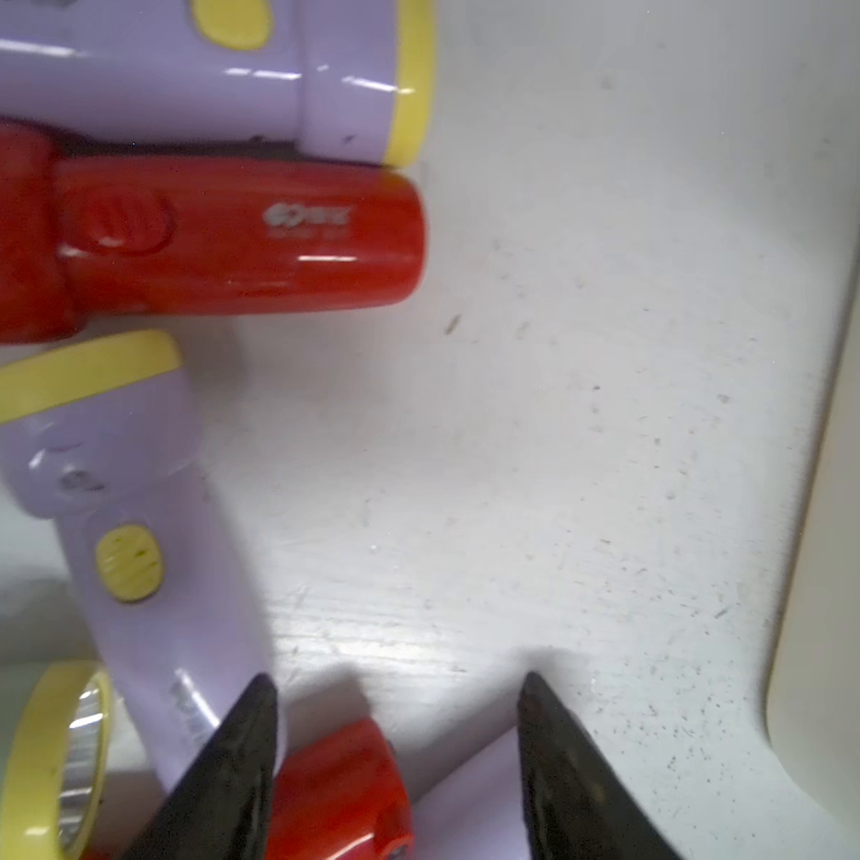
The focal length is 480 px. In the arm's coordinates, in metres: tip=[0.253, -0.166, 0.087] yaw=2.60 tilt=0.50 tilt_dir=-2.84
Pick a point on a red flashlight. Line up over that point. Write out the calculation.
Red flashlight: at (342, 788)
Going straight down, the gripper lands at: (318, 556)
Error right in the picture: about 0.001 m
Error up in the picture: about -0.060 m
Picture right, in the arm's axes = (cos(yaw), sin(yaw)) = (cos(2.60), sin(2.60)) = (-0.857, 0.516)
Picture up, in the arm's axes = (-sin(yaw), cos(yaw)) = (-0.516, -0.857)
Move = error right * picture right + error up * picture up = 0.001 * (-0.857, 0.516) + (-0.060) * (-0.516, -0.857) = (0.030, 0.052) m
Target = tip + move = (0.253, -0.166) + (0.030, 0.052) = (0.283, -0.114) m
Length of the move = sqrt(0.030^2 + 0.052^2) = 0.060 m
Lined up before moving (within 0.02 m)? 0.060 >= 0.02, so no
